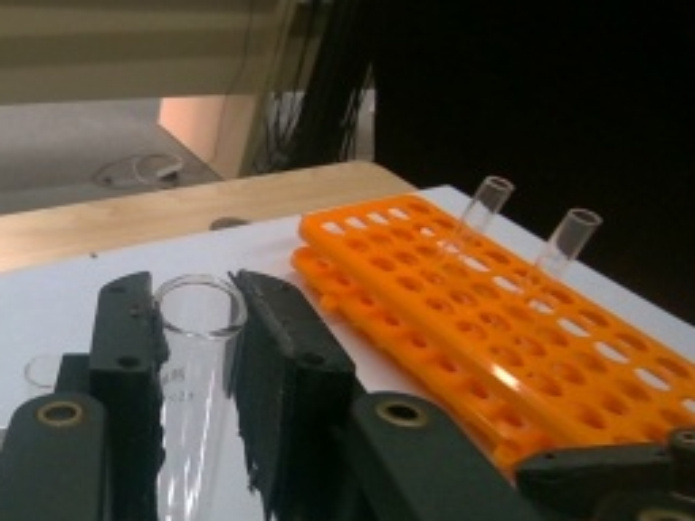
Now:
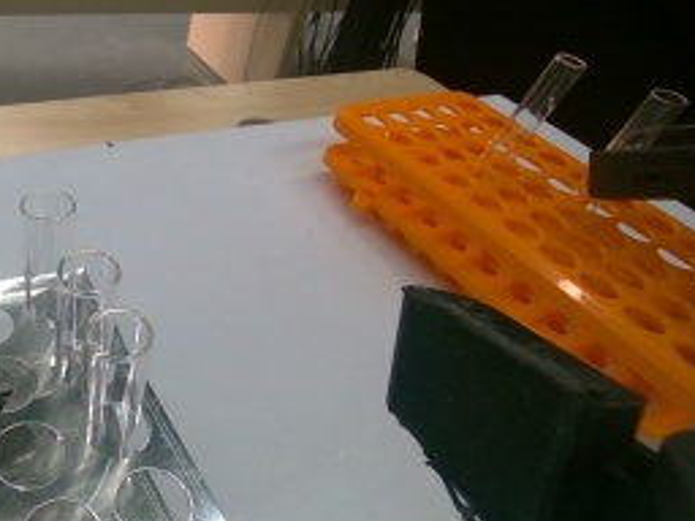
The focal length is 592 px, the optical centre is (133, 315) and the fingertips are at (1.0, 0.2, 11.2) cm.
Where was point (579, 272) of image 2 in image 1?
[526, 369]
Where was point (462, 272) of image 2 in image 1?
[423, 368]
